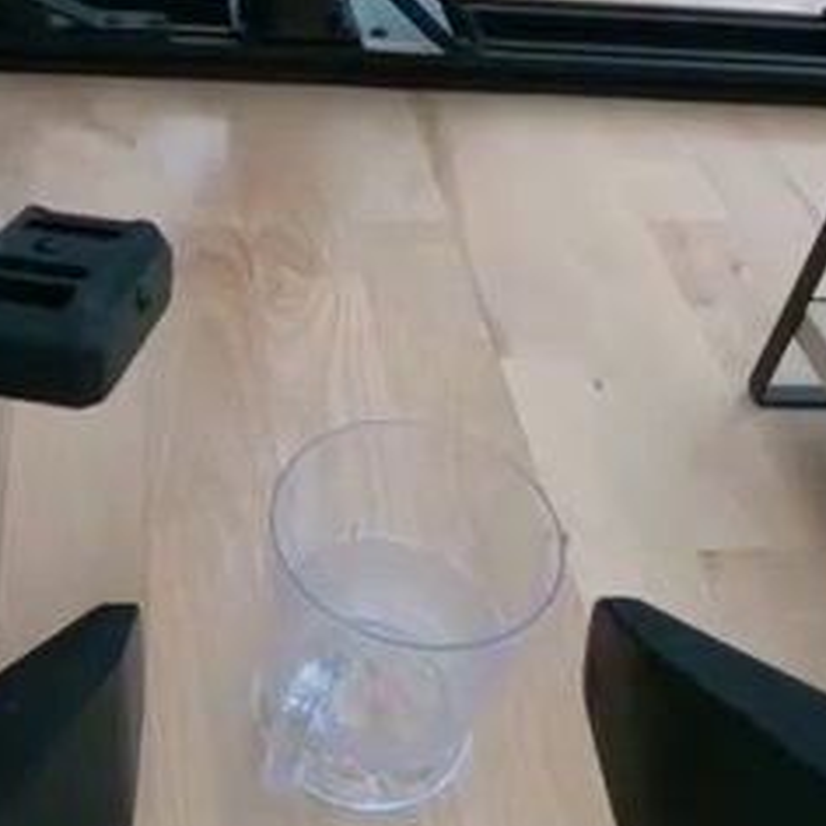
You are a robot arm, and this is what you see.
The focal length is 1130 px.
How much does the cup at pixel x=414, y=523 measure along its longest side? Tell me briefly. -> About 4.1 inches, I think.
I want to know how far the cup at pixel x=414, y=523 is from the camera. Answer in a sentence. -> I'd say 12.1 inches.
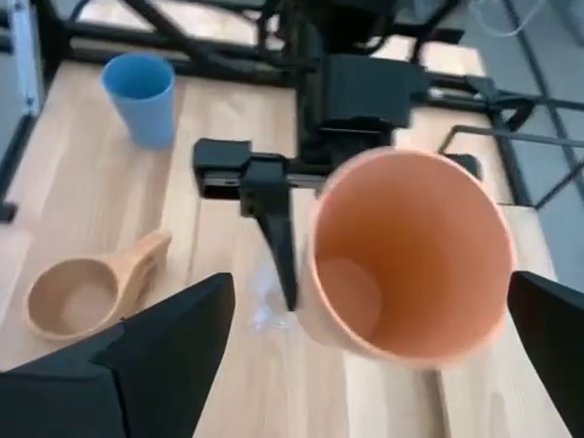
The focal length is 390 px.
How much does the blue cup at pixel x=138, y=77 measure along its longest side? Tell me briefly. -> About 4.6 inches, I think.
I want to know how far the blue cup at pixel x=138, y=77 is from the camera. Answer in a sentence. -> I'd say 19.6 inches.
